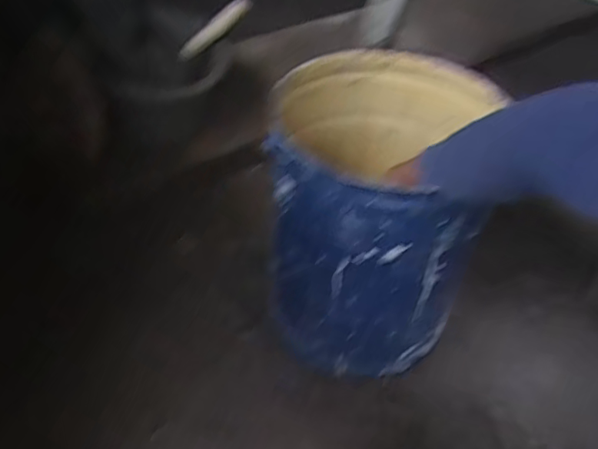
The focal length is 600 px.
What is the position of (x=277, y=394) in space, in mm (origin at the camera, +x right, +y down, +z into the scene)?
(-28, 220, 782)

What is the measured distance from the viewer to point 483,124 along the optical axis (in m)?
0.54

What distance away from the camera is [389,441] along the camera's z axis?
790 mm

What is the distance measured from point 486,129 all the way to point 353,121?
355mm

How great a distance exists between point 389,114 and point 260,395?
42.7cm

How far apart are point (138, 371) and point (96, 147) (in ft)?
1.70

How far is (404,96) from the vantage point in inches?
32.97

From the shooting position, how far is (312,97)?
2.662 feet

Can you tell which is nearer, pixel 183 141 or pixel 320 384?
pixel 320 384

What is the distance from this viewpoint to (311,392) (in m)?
0.79

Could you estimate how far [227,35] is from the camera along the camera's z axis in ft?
3.40

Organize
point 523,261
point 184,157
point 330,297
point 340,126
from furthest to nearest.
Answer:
point 184,157 > point 523,261 > point 340,126 > point 330,297

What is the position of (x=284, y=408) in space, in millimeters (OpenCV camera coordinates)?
(-18, 238, 779)

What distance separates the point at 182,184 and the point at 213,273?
0.32 metres

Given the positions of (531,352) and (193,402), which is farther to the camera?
(531,352)

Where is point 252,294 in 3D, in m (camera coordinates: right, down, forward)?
(-0.073, 0.110, 0.943)

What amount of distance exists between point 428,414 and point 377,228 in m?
0.33

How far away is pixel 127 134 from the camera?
111.5 centimetres

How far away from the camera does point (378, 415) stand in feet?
2.64

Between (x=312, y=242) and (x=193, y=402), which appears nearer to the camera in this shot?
(x=312, y=242)

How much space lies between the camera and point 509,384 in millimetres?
882

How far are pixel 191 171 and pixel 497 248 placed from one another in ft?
1.95

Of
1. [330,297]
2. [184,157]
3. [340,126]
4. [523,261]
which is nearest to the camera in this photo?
[330,297]
